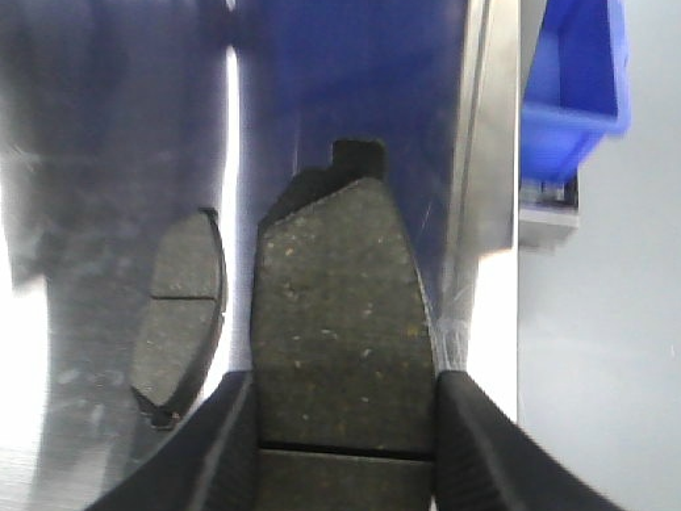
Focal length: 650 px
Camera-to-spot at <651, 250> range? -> That's 48.8 inches.
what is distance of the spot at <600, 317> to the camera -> About 46.3 inches.
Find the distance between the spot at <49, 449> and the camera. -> Somewhere near 12.0 inches.
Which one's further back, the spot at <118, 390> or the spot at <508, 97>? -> Looks like the spot at <508, 97>.
